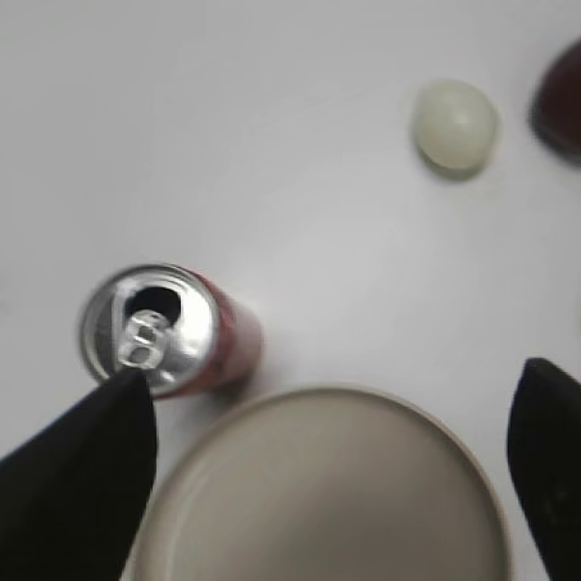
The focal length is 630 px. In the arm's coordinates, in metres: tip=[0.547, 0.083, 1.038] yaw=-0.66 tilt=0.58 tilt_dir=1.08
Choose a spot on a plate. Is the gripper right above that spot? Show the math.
Plate: pixel (328, 500)
Going straight down, the gripper lands at: (376, 391)
Gap right in the picture ≈ -0.028 m
Gap up in the picture ≈ -0.061 m
Picture right, in the arm's axes = (cos(yaw), sin(yaw)) = (cos(-0.66), sin(-0.66)) = (0.790, -0.613)
Picture up, in the arm's axes = (-sin(yaw), cos(yaw)) = (0.613, 0.790)
Move = gap right · picture right + gap up · picture up = -0.028 · (0.790, -0.613) + (-0.061) · (0.613, 0.790) = (-0.060, -0.031) m
Target = tip + move = (0.547, 0.083) + (-0.060, -0.031) = (0.487, 0.052) m
Distance to move = √((-0.060)² + (-0.031)²) = 0.068 m
Lined up (within 0.02 m)? 0.068 ≥ 0.02, so no
